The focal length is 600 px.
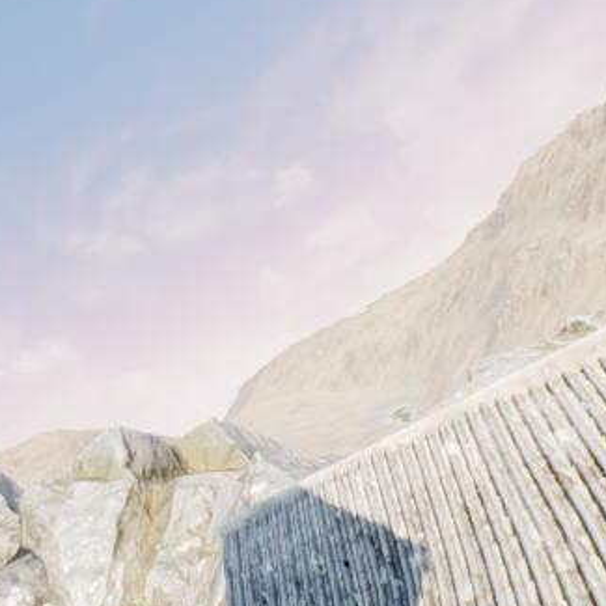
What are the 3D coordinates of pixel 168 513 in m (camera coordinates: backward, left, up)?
(-29.31, 6.86, -10.26)

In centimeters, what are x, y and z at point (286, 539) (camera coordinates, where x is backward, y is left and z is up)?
(-813, 33, -306)

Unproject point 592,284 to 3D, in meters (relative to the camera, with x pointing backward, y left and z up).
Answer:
(-83.13, -34.85, 2.76)

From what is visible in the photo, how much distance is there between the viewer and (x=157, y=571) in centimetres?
2686

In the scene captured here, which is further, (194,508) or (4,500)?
(4,500)

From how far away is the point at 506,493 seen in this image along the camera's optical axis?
677 centimetres

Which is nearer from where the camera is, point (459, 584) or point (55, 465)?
point (459, 584)

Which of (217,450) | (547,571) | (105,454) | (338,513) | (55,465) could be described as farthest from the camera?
(55,465)

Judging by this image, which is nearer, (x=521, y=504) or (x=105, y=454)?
(x=521, y=504)

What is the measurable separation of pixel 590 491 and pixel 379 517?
227 cm

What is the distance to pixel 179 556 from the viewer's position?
89.9ft

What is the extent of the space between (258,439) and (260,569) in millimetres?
35880

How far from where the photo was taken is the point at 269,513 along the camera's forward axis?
8.59 m

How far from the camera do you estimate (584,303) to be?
81.3m

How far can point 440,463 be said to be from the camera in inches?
291

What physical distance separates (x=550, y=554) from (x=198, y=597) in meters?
21.8

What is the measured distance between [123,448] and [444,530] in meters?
27.4

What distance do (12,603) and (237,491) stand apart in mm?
11522

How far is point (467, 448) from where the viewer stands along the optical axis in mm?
7269

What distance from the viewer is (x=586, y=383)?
22.8ft

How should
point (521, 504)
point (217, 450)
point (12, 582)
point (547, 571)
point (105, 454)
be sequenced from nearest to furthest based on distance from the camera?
point (547, 571) → point (521, 504) → point (12, 582) → point (105, 454) → point (217, 450)

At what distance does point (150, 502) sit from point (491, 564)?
26.7 meters

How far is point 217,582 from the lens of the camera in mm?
23552
